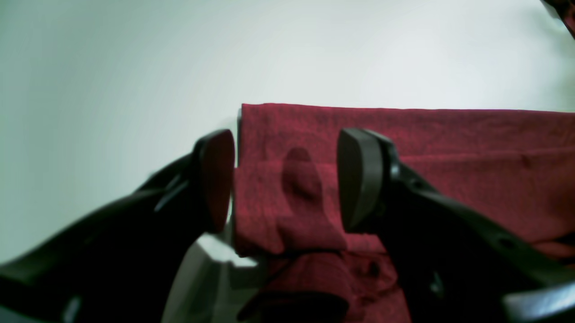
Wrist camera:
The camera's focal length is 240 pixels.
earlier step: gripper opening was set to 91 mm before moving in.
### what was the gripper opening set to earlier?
91 mm

### Is the camera more than 0.081 m away from the surface at column 44, row 186?
yep

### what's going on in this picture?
a dark two-fingered gripper is held over a crumpled and folded dark red cloth on a pale, plain surface.

### Would the surface at column 526, row 199 be farther from the viewpoint than the surface at column 239, row 233?
yep

### Estimate the distance that separates the surface at column 239, row 233 and the spot at column 403, row 134. I need it in m.
approx 0.13 m

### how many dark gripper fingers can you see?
there are two dark gripper fingers.

### Camera distance of the spot at column 403, row 134? I need it in m.
Looks like 0.18 m.

